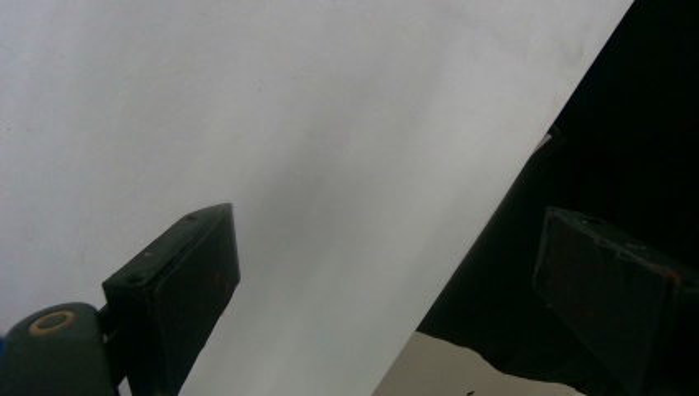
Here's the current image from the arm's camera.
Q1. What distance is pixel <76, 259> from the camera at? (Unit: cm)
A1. Roughly 18.0 centimetres from the viewpoint.

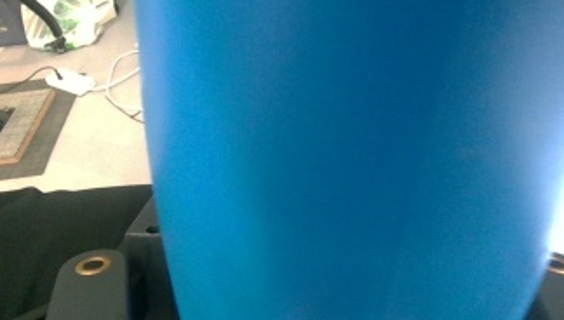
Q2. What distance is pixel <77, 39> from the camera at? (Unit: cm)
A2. Roughly 202.4 centimetres from the viewpoint.

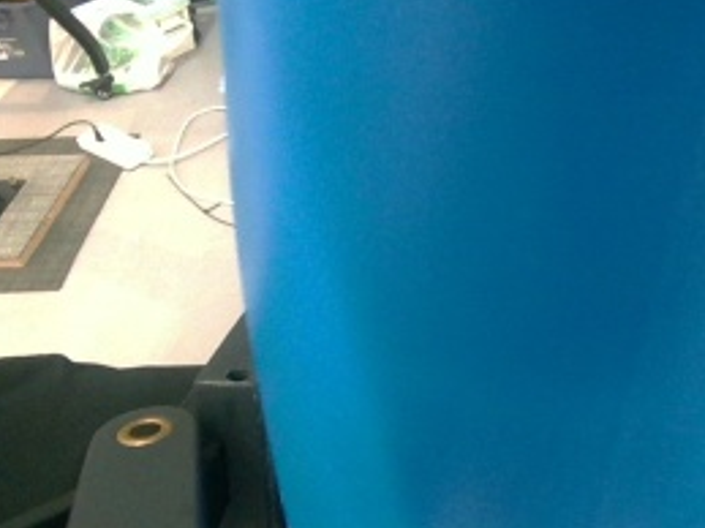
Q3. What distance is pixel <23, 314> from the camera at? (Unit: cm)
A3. Roughly 137.6 centimetres from the viewpoint.

